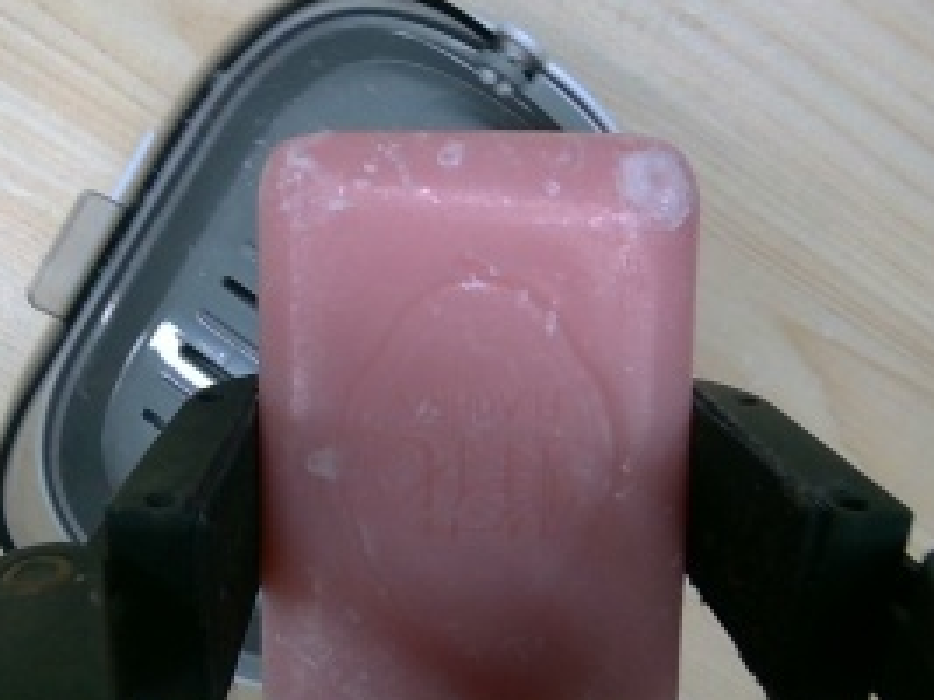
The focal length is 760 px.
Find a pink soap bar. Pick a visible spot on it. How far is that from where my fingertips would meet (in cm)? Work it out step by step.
Where the fingertips would meet: at (464, 428), depth ≈ 11.2 cm
Pink soap bar: at (480, 253), depth ≈ 7.9 cm
Ahead = object depth − fingertip depth = 7.9 − 11.2 = -3.3 cm
Right of the fingertips ≈ -0.1 cm
Down from the fingertips ≈ -2.0 cm
Straight-line distance = √(ahead² + right² + down²) = √((-3.3)² + (-0.1)² + (-2.0)²) = 3.9 cm
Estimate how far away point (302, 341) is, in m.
0.081
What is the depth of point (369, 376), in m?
0.081
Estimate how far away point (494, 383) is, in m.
0.081
